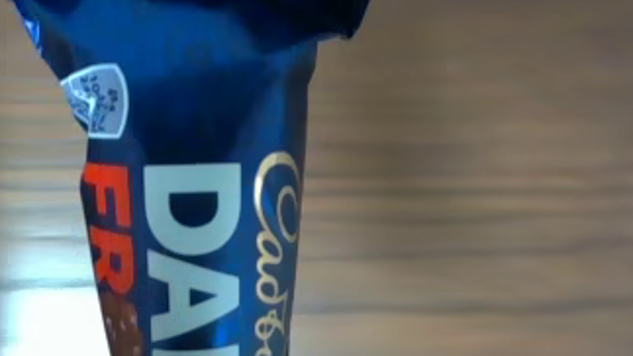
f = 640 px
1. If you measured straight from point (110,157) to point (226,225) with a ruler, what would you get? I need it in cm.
around 1.3 centimeters
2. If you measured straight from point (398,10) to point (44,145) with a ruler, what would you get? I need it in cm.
around 10.8 centimeters
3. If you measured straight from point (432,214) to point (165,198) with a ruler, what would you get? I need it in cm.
around 14.1 centimeters
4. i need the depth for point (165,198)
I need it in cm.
around 6.1 centimeters
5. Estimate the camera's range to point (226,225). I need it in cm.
around 6.2 centimeters
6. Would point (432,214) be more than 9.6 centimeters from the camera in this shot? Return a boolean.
true
